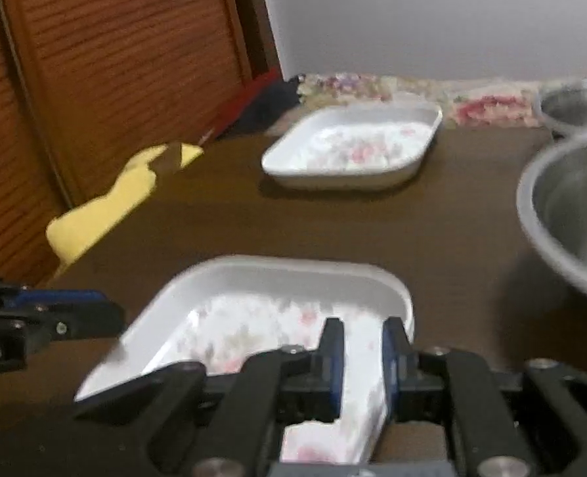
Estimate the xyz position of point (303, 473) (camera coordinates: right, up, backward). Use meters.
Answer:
(0.000, -0.031, -0.060)

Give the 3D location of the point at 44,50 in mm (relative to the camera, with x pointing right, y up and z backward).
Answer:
(-509, 360, -828)

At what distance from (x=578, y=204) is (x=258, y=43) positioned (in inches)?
52.74

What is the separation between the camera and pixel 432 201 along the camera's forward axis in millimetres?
349

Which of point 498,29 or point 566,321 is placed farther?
point 498,29

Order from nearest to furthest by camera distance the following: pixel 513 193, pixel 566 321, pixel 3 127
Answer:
pixel 566 321 → pixel 513 193 → pixel 3 127

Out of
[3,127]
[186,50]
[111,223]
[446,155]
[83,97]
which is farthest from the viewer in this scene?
[186,50]

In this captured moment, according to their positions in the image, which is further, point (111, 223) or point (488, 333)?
point (111, 223)

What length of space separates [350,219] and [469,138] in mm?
158

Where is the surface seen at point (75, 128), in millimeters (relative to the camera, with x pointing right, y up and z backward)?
(-463, 221, -931)

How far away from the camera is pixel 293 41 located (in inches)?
95.41

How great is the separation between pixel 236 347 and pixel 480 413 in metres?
0.193

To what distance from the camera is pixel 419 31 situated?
2087mm

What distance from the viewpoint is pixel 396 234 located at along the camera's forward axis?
0.324m

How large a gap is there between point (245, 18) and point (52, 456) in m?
1.487

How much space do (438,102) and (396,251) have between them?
1117 mm

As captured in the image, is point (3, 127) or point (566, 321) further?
point (3, 127)

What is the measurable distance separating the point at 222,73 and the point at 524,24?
4.579 ft

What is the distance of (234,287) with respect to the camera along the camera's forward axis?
29.6 cm

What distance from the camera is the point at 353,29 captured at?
7.334ft

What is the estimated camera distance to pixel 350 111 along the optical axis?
0.502 m

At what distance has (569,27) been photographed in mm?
1736

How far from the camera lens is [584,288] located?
15.8cm
